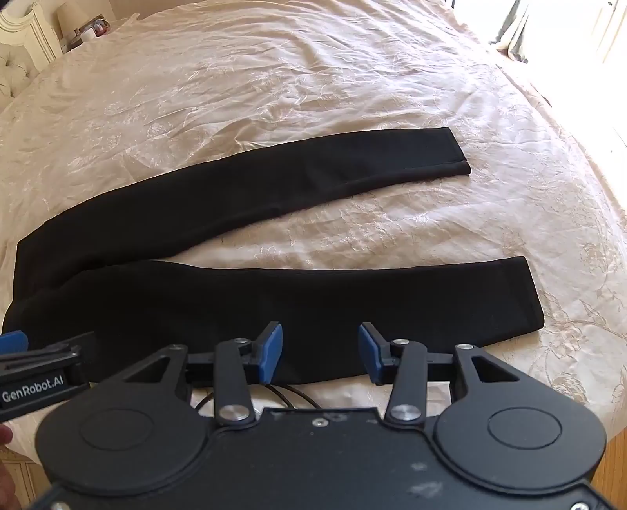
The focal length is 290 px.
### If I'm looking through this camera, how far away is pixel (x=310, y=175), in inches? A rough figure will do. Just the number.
17

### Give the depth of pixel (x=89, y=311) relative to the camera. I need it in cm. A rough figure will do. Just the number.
35

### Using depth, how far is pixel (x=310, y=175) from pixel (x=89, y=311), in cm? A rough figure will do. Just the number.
42

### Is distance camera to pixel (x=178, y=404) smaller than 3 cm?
no

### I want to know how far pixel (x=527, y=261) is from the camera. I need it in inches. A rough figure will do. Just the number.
14

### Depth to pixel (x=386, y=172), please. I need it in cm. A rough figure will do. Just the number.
43

